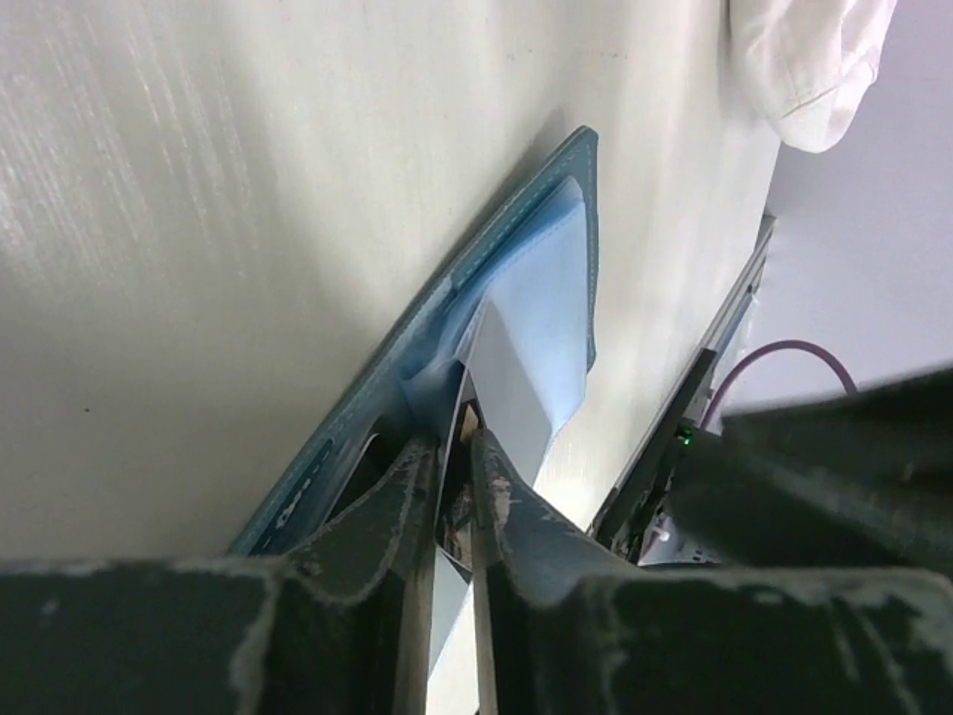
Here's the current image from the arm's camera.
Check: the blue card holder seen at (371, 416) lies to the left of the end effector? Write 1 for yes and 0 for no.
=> 1
